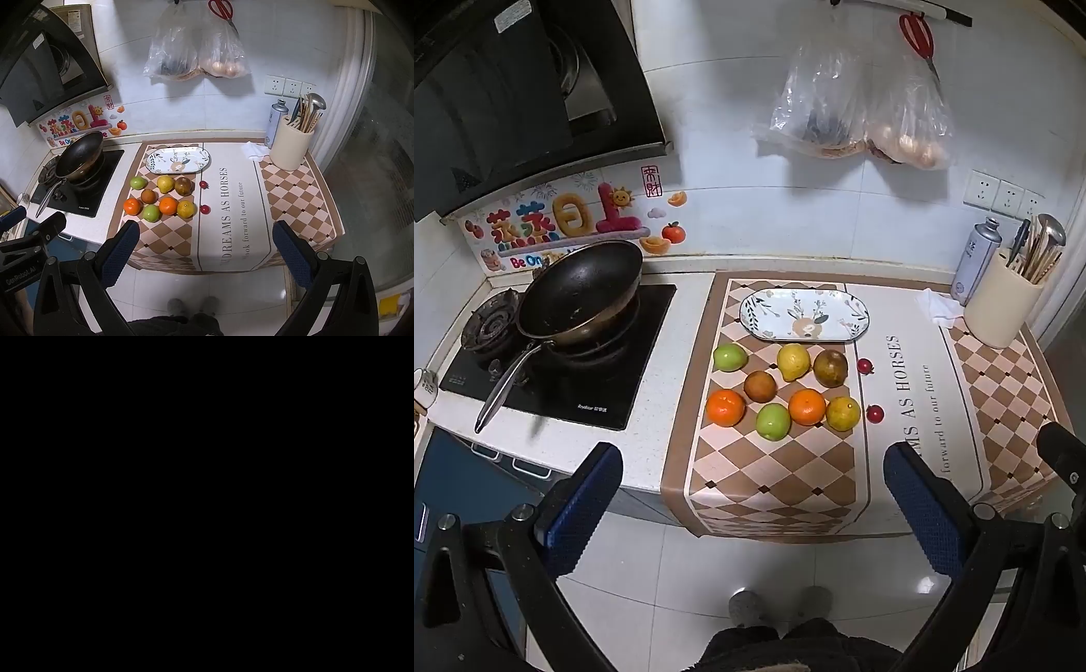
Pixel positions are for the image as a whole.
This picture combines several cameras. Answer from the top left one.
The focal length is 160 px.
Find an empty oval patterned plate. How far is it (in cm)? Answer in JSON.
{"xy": [155, 161], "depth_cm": 68.1}
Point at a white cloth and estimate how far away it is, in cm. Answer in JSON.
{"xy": [252, 151], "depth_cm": 69.8}
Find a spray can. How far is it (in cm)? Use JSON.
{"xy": [275, 121], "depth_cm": 61.5}
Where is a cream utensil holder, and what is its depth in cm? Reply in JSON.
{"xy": [290, 147], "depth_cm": 54.6}
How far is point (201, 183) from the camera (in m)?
0.581
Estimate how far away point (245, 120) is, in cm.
71.4
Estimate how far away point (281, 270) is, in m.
0.987
